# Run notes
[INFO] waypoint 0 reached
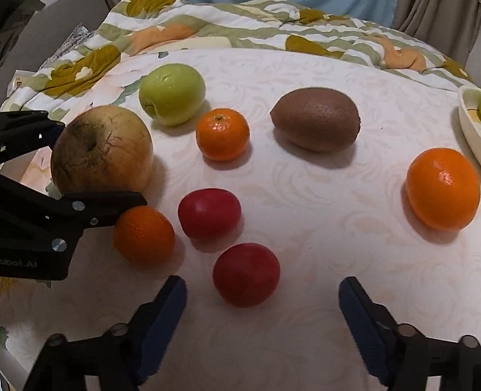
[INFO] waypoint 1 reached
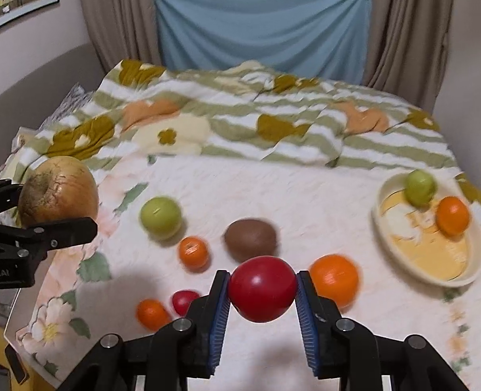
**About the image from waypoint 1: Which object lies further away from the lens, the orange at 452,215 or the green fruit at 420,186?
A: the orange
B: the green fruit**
B

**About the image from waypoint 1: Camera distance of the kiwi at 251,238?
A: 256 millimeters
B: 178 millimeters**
A

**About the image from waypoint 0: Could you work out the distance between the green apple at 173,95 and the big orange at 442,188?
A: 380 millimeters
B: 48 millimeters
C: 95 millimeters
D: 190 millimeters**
D

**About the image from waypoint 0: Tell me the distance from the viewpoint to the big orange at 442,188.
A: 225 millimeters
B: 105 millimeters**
B

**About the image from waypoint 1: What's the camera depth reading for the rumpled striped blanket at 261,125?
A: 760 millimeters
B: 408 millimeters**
A

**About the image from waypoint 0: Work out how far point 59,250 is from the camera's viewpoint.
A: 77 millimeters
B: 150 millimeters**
A

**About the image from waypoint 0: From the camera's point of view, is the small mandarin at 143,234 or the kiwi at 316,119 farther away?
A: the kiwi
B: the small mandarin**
A

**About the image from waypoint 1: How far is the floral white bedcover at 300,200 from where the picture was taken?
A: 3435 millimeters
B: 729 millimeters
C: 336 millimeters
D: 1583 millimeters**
C

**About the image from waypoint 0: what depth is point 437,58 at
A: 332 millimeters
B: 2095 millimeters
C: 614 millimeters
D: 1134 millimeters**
C

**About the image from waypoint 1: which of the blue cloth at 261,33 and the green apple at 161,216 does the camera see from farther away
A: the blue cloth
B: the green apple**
A

